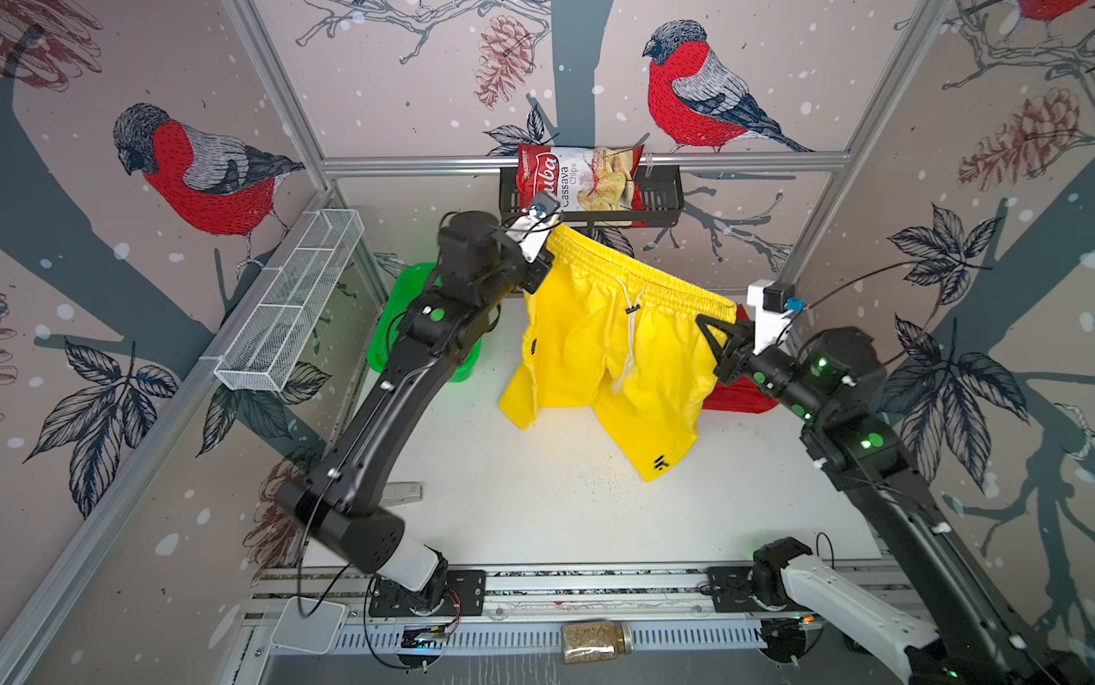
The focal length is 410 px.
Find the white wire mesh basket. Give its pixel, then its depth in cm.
(327, 238), 92.9 cm
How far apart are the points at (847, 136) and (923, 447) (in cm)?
66.7
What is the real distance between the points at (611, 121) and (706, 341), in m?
0.570
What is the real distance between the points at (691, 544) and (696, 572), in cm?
4.7
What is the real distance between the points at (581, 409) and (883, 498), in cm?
62.8
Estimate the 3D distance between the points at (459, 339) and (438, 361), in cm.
3.5
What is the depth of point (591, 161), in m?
0.867
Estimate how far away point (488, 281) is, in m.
0.499
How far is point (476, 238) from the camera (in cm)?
45.7
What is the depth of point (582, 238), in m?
0.642
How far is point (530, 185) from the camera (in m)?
0.894
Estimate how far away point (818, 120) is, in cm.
89.3
